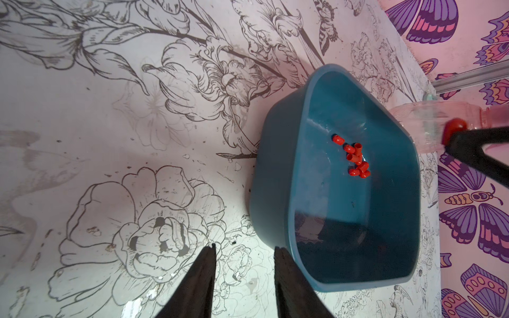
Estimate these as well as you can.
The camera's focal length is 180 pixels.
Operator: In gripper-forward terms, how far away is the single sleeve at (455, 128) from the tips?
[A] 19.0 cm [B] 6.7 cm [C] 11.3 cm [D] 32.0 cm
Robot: A
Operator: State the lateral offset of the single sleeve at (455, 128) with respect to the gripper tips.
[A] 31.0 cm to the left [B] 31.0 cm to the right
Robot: B
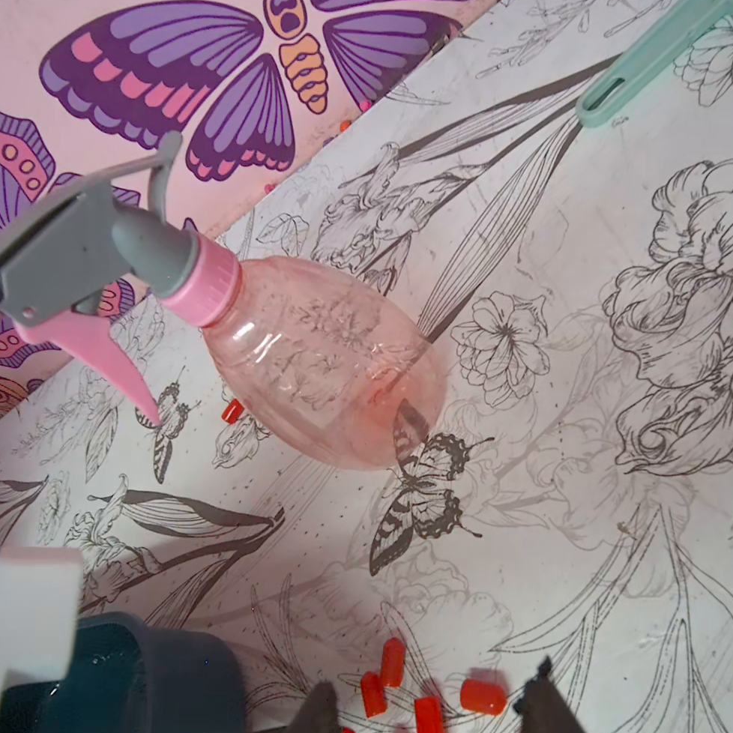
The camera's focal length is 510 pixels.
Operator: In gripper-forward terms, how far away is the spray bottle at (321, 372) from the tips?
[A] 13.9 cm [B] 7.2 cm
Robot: A
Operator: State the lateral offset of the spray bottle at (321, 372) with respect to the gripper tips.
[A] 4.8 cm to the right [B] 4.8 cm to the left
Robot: B
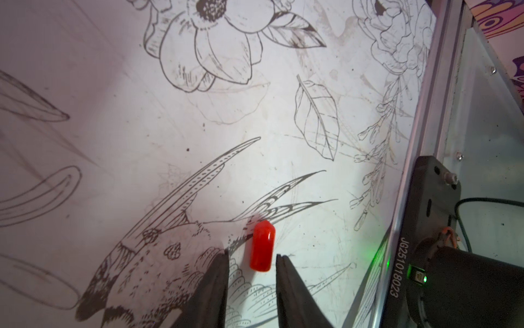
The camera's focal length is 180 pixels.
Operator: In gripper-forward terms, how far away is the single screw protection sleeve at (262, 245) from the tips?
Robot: 0.7 cm.
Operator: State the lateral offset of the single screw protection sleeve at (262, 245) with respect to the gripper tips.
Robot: 0.5 cm to the right.
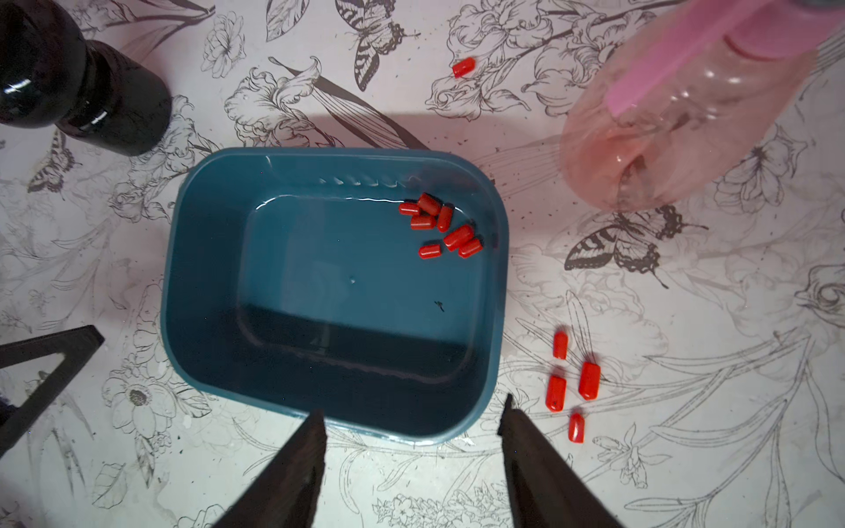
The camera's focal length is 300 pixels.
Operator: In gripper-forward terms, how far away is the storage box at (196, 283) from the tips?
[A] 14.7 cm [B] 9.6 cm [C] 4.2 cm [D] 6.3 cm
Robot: A
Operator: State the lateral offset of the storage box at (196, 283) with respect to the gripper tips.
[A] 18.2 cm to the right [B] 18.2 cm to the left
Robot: B
